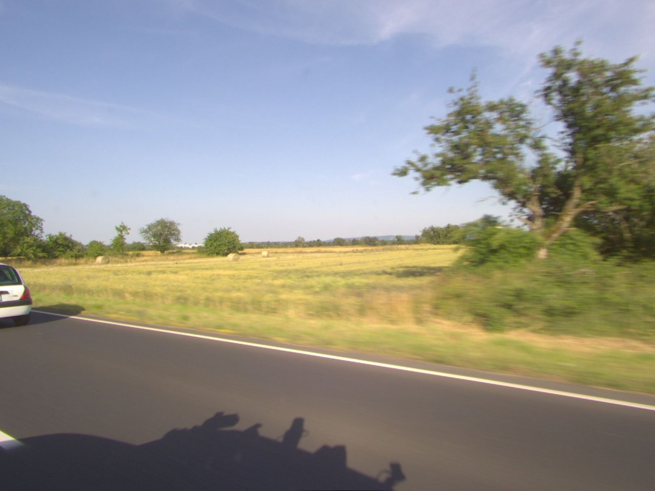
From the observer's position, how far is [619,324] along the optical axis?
7860 millimetres

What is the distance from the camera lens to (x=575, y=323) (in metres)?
8.25

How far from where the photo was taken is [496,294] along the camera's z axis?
9.85m

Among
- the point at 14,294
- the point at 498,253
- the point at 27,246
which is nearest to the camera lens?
the point at 14,294

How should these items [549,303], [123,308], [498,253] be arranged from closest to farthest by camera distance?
[549,303]
[123,308]
[498,253]

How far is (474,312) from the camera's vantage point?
9.39 m

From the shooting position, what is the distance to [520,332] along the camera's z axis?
8576 mm

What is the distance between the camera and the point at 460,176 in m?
15.1

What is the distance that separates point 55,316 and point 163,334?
14.0 ft

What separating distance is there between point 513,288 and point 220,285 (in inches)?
482

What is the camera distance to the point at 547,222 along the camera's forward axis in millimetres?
16711

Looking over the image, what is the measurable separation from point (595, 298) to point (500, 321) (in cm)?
197

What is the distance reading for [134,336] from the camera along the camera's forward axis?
7.64 m

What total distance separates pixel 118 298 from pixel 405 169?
37.5 feet

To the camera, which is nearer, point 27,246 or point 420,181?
point 420,181

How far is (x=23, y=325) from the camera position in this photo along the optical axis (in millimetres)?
8913

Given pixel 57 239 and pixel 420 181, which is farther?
pixel 57 239

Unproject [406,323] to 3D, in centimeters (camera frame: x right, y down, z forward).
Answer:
(199, 186, 993)

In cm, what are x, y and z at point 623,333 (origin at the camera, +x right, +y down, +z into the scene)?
(589, 169, 774)

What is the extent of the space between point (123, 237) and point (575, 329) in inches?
3229

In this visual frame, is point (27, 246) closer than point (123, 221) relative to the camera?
Yes

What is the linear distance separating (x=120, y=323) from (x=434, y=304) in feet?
24.3

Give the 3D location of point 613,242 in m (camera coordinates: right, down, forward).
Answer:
(14.17, -0.18, 19.36)
